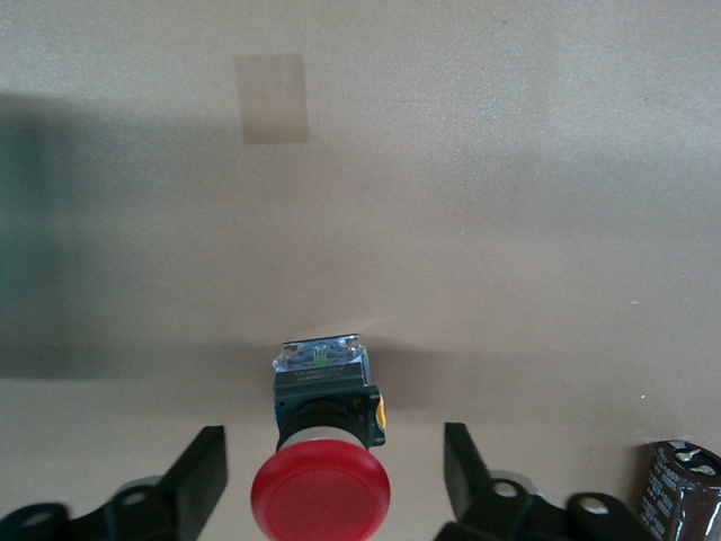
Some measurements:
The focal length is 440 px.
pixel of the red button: (322, 490)
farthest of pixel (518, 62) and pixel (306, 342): pixel (306, 342)
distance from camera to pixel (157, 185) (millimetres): 161
